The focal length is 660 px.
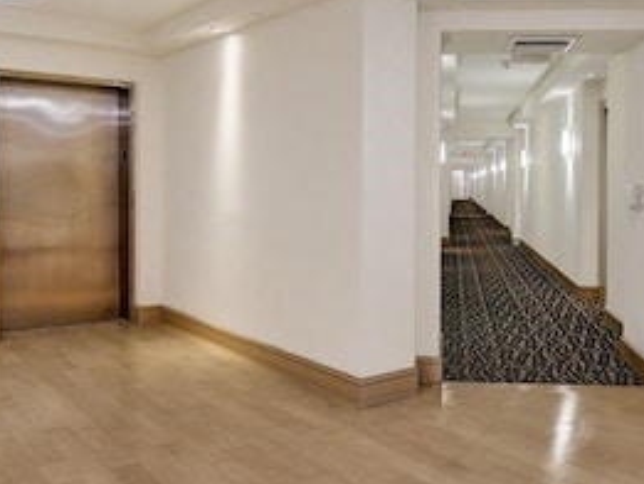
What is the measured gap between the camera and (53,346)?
6280 millimetres

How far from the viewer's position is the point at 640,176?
483cm

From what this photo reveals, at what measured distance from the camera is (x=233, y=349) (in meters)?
5.96

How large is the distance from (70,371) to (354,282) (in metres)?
2.43

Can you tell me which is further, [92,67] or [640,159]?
[92,67]

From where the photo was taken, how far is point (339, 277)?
4665mm

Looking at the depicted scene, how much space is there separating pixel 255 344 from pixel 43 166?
9.49ft

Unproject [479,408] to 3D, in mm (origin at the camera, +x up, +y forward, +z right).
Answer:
(-1086, 4332, 1063)

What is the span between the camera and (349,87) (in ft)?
14.8

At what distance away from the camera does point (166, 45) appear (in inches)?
255

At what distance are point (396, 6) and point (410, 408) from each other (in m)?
2.71

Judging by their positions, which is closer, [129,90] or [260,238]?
[260,238]

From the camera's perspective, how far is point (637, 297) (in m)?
4.98

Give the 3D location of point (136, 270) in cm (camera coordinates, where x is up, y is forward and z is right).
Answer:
(-27, 720, -184)

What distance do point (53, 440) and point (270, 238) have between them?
2105mm

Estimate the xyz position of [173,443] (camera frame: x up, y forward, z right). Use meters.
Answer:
(-1.11, 3.94, -0.79)

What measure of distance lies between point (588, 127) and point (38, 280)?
6.59 metres

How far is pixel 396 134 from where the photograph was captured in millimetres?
4534

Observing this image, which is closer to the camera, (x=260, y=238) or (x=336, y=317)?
(x=336, y=317)

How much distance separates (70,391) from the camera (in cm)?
497

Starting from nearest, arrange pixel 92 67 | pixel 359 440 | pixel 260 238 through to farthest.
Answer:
pixel 359 440
pixel 260 238
pixel 92 67

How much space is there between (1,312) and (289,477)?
14.2 ft

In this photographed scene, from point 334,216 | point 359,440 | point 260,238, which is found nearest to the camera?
point 359,440
